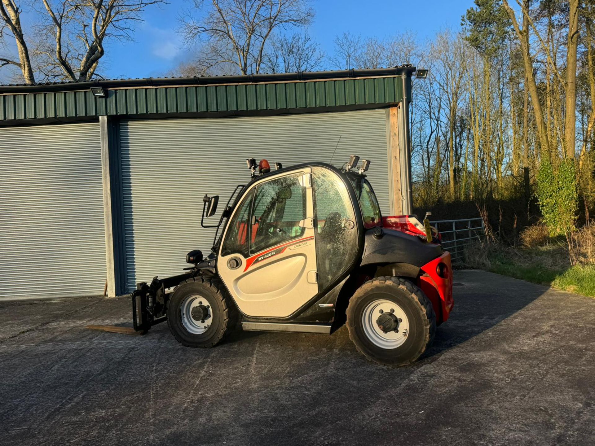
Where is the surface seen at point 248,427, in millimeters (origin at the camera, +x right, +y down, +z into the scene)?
(-378, 1576, 3209)

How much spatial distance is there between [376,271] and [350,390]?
139 centimetres

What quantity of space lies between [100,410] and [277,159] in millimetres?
7204

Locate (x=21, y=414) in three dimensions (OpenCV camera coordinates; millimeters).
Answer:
(-2416, 1675, 3654)

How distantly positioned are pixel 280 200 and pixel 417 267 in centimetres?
171

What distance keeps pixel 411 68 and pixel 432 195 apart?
52.1ft

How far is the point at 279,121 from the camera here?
393 inches

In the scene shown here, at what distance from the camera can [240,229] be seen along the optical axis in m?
4.98

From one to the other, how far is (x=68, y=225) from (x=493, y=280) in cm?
993

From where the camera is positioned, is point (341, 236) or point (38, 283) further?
point (38, 283)

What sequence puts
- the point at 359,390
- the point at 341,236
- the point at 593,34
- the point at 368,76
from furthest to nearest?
the point at 593,34 > the point at 368,76 > the point at 341,236 > the point at 359,390

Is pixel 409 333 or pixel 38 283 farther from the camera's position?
pixel 38 283

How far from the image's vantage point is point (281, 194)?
4891 millimetres

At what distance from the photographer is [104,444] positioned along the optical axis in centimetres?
306

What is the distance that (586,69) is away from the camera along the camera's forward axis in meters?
19.3

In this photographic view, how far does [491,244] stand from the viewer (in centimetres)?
1255

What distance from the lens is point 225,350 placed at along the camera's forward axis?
16.6ft

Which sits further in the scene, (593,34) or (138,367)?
(593,34)

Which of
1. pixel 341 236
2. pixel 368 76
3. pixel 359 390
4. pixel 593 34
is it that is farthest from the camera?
pixel 593 34

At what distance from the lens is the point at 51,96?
9.51 m

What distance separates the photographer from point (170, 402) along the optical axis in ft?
12.2

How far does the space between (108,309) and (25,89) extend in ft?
18.0

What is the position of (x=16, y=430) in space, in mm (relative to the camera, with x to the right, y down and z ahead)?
(-2265, 1670, 3365)
